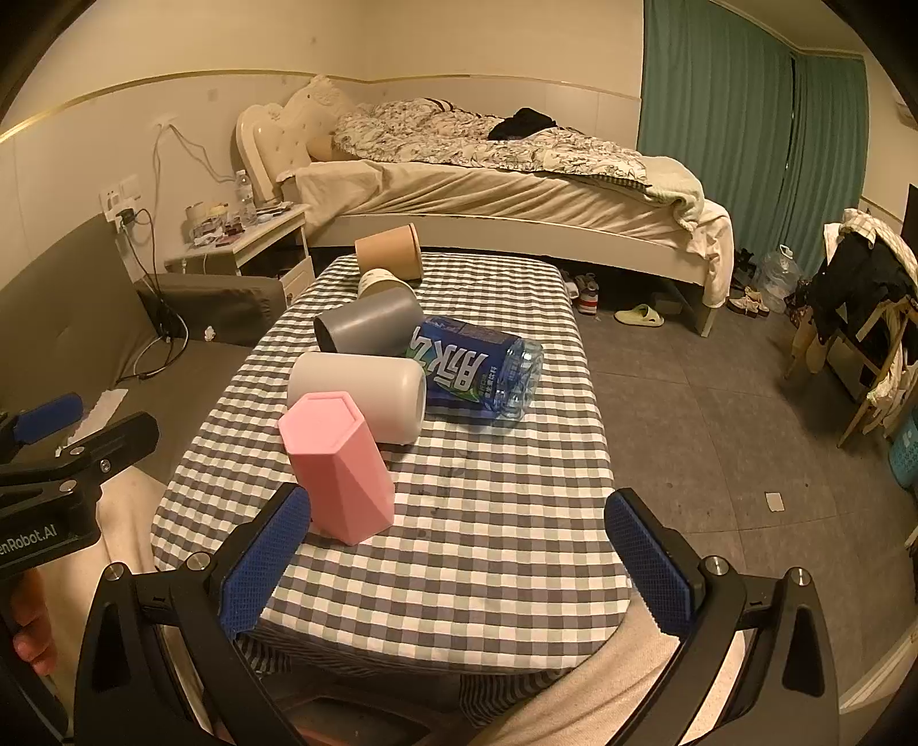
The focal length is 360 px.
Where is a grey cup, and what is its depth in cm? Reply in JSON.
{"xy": [367, 327], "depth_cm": 32.7}
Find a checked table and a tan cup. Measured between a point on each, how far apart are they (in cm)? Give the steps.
Checked table: at (505, 516), depth ≈ 24.5 cm
Tan cup: at (390, 253), depth ≈ 45.9 cm
Difference across the image ≈ 30.6 cm
Depth difference = 45.9 - 24.5 = 21.4 cm
Straight-line distance = √(difference across the image² + depth difference²) = √(30.6² + 21.4²) = 37.3 cm
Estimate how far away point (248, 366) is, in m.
0.365
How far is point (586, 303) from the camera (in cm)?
142.5
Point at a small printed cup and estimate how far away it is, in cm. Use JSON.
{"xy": [378, 280], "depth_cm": 36.8}
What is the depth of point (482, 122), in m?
1.542
